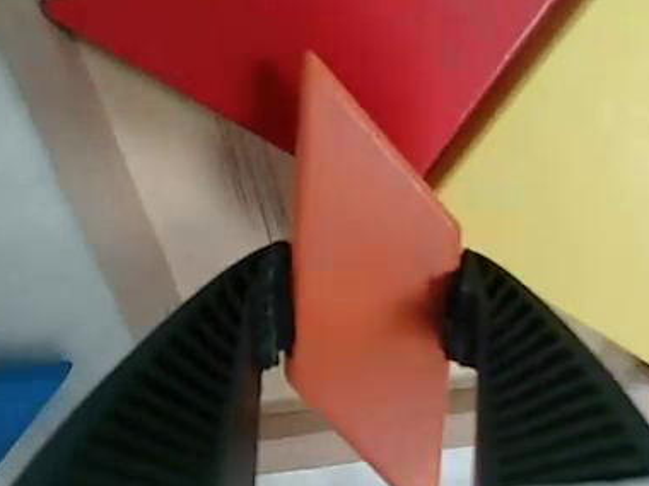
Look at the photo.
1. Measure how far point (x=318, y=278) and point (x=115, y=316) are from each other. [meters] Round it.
It's about 0.06 meters.
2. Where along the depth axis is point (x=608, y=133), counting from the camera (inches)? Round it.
It's about 5 inches away.
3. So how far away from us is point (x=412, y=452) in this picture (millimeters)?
Point (x=412, y=452) sits about 128 millimeters away.
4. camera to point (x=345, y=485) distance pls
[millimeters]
185 millimeters from the camera.
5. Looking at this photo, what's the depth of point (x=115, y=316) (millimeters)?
It's 165 millimeters away.
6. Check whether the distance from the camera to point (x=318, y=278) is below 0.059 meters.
No.
